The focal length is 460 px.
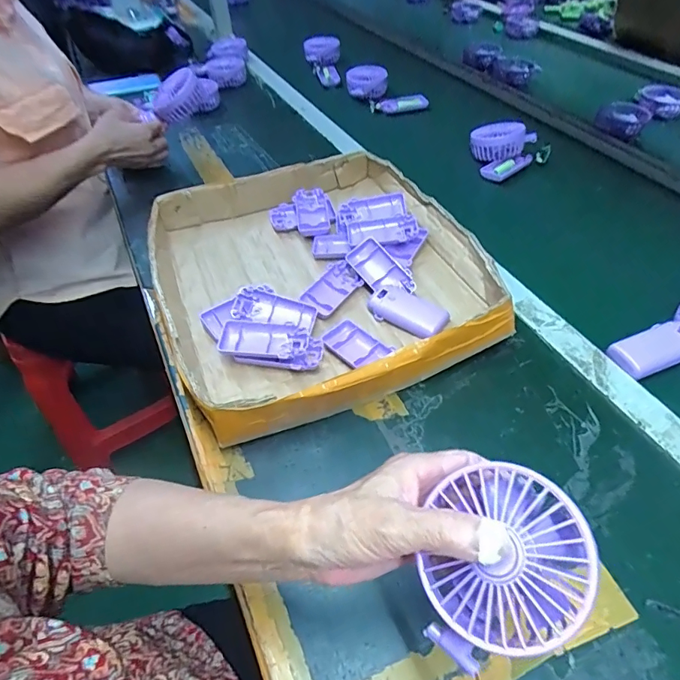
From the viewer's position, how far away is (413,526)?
0.752 ft

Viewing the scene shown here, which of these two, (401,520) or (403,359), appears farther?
(403,359)

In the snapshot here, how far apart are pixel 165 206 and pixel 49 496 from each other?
466mm

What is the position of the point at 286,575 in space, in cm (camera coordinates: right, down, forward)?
(-3.2, 13.8, 27.2)

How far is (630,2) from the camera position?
1199mm

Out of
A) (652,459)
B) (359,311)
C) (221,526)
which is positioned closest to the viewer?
(221,526)

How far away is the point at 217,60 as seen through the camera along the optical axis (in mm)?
1238

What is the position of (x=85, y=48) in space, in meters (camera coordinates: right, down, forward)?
(-0.614, -0.705, 1.117)

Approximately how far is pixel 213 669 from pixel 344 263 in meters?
0.460

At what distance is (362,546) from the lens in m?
0.238

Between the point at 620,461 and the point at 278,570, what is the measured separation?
0.344 m

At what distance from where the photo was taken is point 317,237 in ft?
2.171

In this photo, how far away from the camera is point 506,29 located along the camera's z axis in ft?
4.674

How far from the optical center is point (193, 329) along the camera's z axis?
0.559 metres

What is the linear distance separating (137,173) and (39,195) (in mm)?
159

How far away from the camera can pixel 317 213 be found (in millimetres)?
698

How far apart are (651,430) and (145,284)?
0.617 m

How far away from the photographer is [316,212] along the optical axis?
702mm

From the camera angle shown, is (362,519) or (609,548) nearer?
(362,519)

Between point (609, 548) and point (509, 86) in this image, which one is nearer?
point (609, 548)

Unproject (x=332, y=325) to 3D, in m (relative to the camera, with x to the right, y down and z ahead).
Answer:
(-0.009, -0.018, 0.554)

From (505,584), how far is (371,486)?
8.0 centimetres

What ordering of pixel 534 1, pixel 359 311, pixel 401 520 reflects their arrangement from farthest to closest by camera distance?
pixel 534 1, pixel 359 311, pixel 401 520
